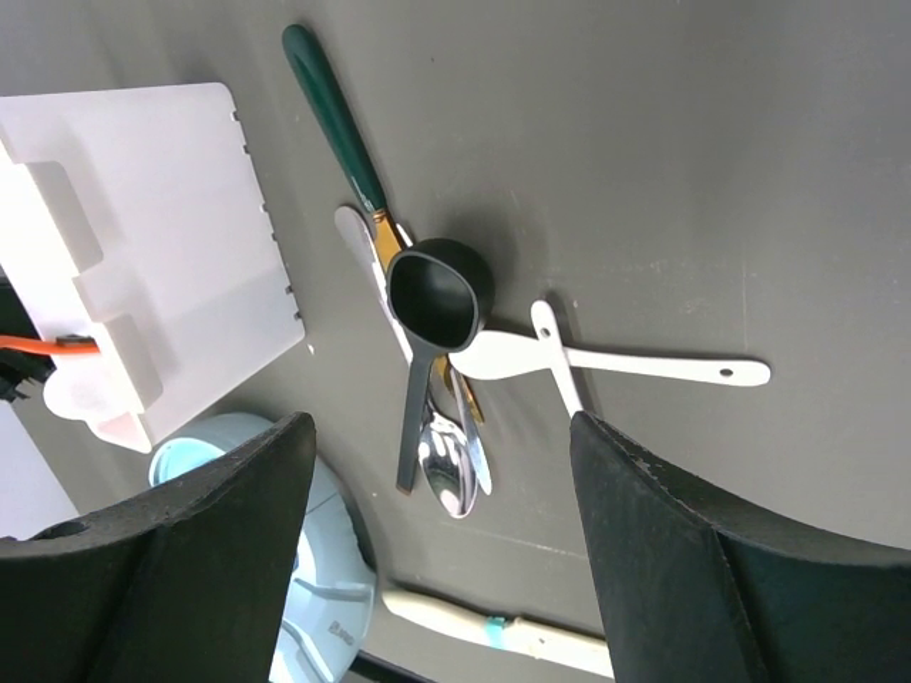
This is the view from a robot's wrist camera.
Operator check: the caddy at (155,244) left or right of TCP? left
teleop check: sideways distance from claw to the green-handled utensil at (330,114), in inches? left 1.9
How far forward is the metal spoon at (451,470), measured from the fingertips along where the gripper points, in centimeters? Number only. 5.7
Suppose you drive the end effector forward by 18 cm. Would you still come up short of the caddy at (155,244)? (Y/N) N
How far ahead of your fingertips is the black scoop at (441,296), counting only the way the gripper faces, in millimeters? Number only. 91
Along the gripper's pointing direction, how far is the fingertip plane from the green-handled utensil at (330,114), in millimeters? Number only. 146
